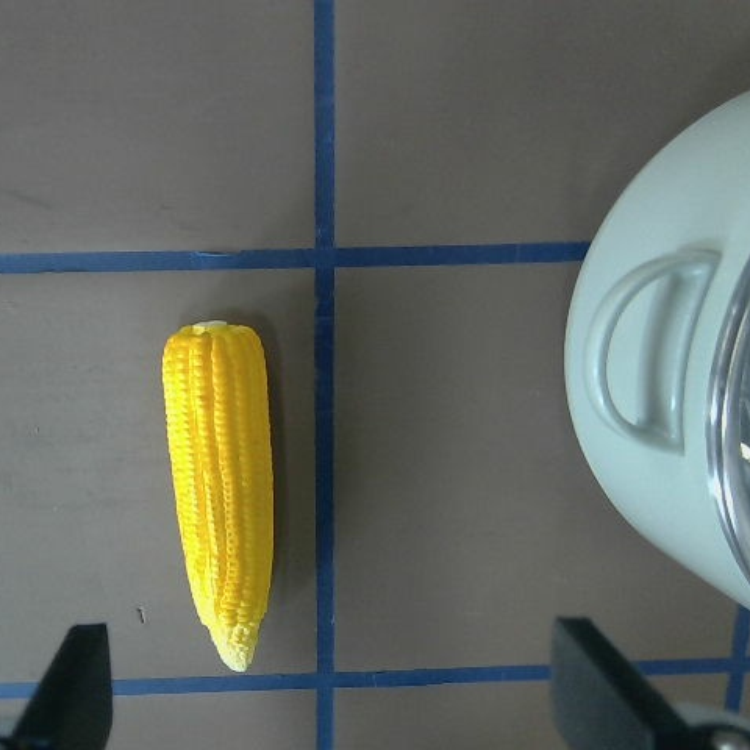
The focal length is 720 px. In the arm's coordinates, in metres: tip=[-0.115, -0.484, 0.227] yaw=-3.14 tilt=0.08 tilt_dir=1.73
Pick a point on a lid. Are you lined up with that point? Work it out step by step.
Lid: at (738, 374)
Spot straight below the gripper: (286, 406)
Gap right in the image ≈ 0.148 m
Gap up in the image ≈ 0.040 m
Image right, in the arm's axes = (cos(yaw), sin(yaw)) = (cos(-3.14), sin(-3.14)) = (-1.000, -0.002)
Image up, in the arm's axes = (-sin(yaw), cos(yaw)) = (0.002, -1.000)
Move = gap right · image right + gap up · image up = 0.148 · (-1.000, -0.002) + 0.040 · (0.002, -1.000) = (-0.148, -0.040) m
Goal = tip + move = (-0.115, -0.484) + (-0.148, -0.040) = (-0.263, -0.524) m
Length of the move = √((-0.148)² + (-0.040)²) = 0.153 m
Lined up (within 0.02 m)? 0.153 ≥ 0.02, so no
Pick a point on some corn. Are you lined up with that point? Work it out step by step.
Corn: at (213, 360)
Spot straight below the gripper: (286, 406)
Gap right in the image ≈ -0.034 m
Gap up in the image ≈ 0.033 m
Image right, in the arm's axes = (cos(yaw), sin(yaw)) = (cos(-3.14), sin(-3.14)) = (-1.000, -0.002)
Image up, in the arm's axes = (-sin(yaw), cos(yaw)) = (0.002, -1.000)
Move = gap right · image right + gap up · image up = -0.034 · (-1.000, -0.002) + 0.033 · (0.002, -1.000) = (0.034, -0.033) m
Goal = tip + move = (-0.115, -0.484) + (0.034, -0.033) = (-0.081, -0.517) m
Length of the move = √(0.034² + (-0.033)²) = 0.047 m
Lined up (within 0.02 m)? 0.047 ≥ 0.02, so no
